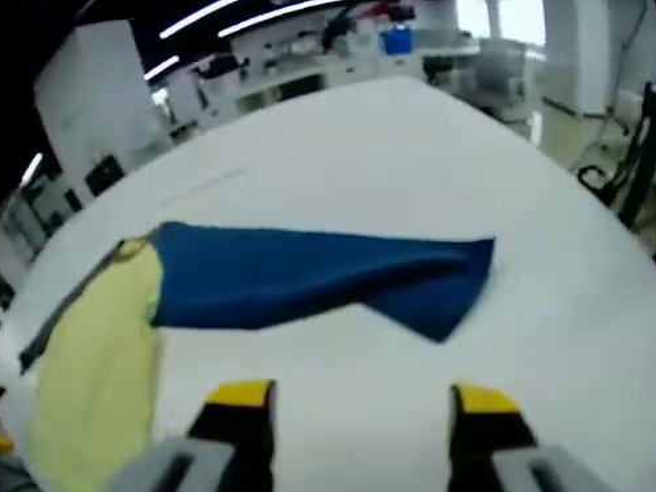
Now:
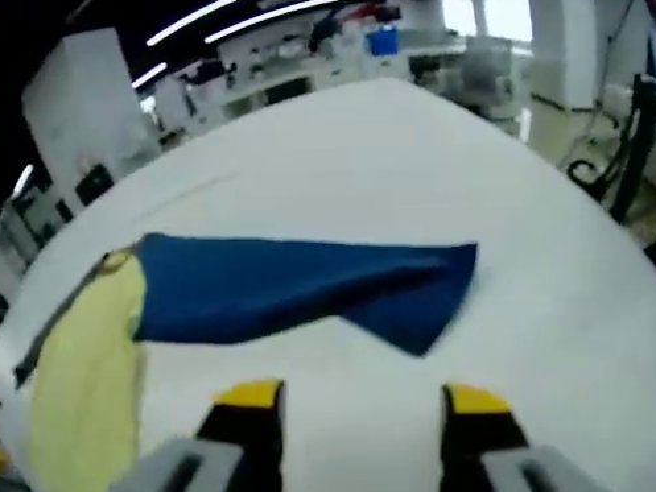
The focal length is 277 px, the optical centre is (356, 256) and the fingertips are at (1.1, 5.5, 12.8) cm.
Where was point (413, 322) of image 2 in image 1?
[434, 311]
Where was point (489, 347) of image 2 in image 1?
[504, 337]
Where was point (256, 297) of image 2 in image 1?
[276, 285]
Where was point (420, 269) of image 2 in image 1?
[439, 262]
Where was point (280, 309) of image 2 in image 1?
[300, 297]
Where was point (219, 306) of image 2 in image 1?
[239, 294]
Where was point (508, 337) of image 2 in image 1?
[522, 328]
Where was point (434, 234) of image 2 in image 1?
[451, 230]
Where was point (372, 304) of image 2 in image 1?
[394, 293]
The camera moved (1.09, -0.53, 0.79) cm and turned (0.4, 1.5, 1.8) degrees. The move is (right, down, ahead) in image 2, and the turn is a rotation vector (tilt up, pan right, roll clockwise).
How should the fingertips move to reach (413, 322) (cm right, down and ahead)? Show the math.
Same point in image 1: (434, 311)
Lens distortion: too large to triangulate
Depth by eye ≈ 16.9 cm
Right of the camera ≈ 3.6 cm
Down from the camera ≈ 4.2 cm
From the fingertips = (right, down, depth) - fingertips = (3.6, 4.2, 16.9) - (1.1, 5.5, 12.8) = (2.5, -1.3, 4.1) cm
Between the fingers? no
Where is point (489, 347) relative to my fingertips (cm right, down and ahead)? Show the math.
Same point in image 1: (504, 337)
Lens distortion: significant, but it mostly cancels in the depth
Without the rotation = (504, 337) rotated by (-0.4, -1.5, -1.8) degrees = (498, 333)
Parallax in y = 333 - 347 = -14 px
Pixels from centre = 333 - 256 = 77 px
Depth = (focal length * move down - pixels from centre * move ahead) / parallax = (277 * (-0.53) - 77 * 0.79) / (-14) = (-146.81 - 60.83) / (-14) = -207.64 / (-14) = 14.8 cm
Right of the camera ≈ 8.0 cm
Down from the camera ≈ 5.6 cm
From the fingertips = (right, down, depth) - fingertips = (8.0, 5.6, 14.8) - (1.1, 5.5, 12.8) = (6.9, 0.1, 2.0) cm
Between the fingers? no
